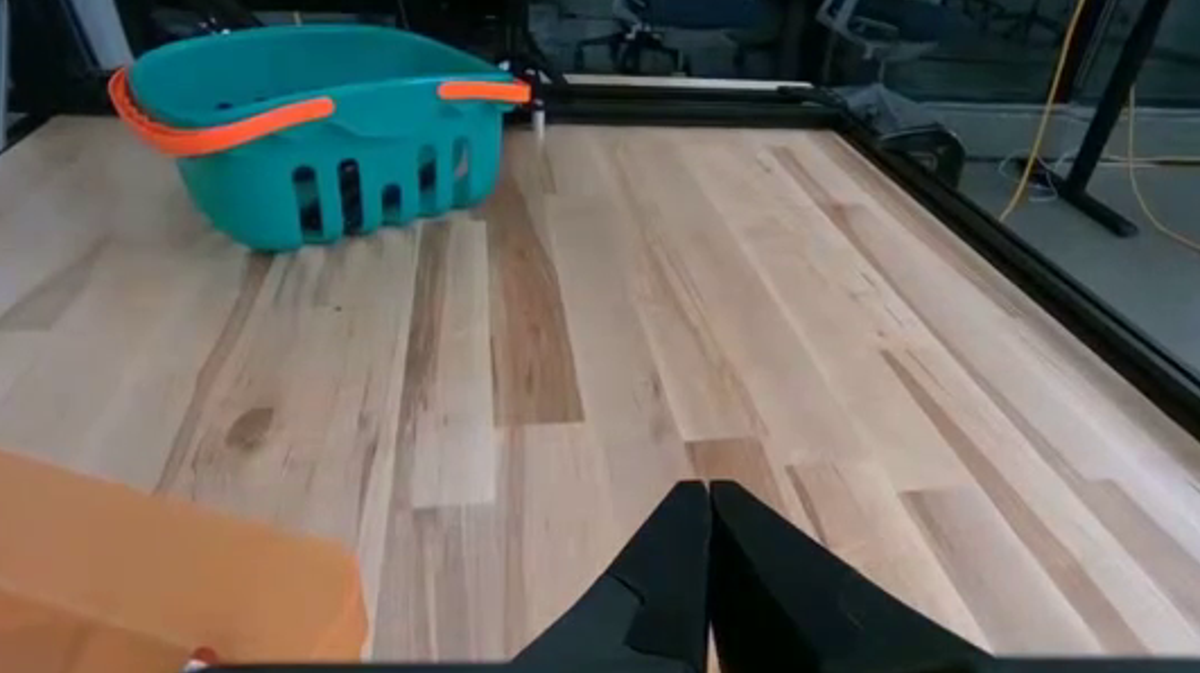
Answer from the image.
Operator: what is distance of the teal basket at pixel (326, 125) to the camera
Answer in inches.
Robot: 16.5 in
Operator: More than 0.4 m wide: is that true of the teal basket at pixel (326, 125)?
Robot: no
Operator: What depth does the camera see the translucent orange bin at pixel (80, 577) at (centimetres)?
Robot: 24.6 cm
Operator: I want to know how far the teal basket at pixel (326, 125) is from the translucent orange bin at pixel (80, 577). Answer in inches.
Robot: 10.8 in
